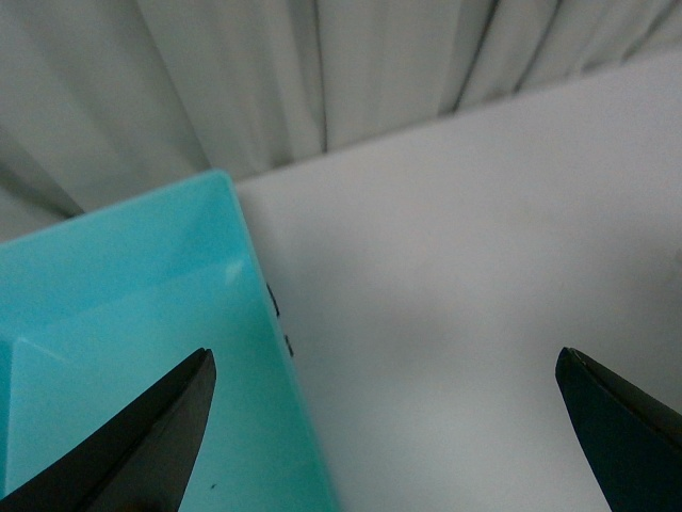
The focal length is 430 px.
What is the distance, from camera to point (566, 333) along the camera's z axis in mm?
351

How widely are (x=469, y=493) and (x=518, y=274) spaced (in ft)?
0.615

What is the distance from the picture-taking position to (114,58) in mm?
282

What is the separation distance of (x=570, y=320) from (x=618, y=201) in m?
0.152

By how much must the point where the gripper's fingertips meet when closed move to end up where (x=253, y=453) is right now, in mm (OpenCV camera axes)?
(-73, 119, 209)

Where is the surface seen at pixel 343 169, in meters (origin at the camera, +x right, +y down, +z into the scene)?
(0.003, -0.100, 0.457)

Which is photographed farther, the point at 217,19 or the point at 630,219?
the point at 630,219

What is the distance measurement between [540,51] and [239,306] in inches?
15.68

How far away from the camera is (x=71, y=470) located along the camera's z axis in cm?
6.4

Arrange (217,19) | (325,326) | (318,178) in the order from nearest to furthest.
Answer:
(217,19), (325,326), (318,178)

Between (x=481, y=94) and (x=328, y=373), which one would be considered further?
(x=481, y=94)

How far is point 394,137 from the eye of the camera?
47.8 centimetres

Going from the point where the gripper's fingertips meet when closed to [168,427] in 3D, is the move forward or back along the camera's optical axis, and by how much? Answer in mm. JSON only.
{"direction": "back", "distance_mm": 23}

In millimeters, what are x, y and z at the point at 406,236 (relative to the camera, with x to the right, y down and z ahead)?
(63, -25, 406)

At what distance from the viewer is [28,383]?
14.30 inches

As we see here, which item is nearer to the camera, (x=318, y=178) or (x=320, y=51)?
(x=320, y=51)

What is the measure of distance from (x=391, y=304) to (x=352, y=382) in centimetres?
7.5

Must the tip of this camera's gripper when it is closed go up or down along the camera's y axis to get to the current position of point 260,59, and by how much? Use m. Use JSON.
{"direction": "up", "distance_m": 0.174}

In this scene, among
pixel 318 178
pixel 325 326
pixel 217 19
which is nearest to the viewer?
pixel 217 19

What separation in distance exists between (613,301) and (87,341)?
46.3cm

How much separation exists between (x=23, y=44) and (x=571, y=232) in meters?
0.450

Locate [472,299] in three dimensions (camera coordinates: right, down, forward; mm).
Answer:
(114, 32, 368)

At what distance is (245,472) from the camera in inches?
11.97

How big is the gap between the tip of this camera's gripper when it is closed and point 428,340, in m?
0.259

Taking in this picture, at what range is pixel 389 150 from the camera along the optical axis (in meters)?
0.469

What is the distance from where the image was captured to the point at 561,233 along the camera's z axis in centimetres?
40.4

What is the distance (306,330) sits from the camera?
1.192 ft
